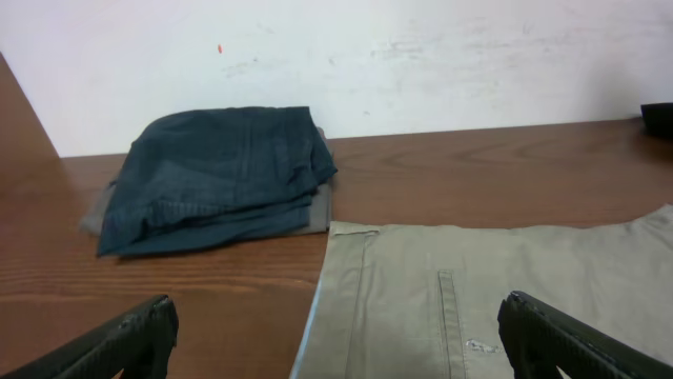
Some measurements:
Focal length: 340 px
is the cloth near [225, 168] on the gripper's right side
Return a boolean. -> false
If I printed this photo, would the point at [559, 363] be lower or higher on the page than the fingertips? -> lower
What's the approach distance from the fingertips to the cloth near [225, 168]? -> 324 millimetres
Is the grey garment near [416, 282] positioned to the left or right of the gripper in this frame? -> right
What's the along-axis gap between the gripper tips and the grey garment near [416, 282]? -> 177 millimetres
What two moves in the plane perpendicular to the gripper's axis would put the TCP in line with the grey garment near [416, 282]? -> right by 73 millimetres, then down by 145 millimetres
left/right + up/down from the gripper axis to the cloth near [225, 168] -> left by 141 millimetres, then down by 92 millimetres
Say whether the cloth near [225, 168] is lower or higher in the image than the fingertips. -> higher
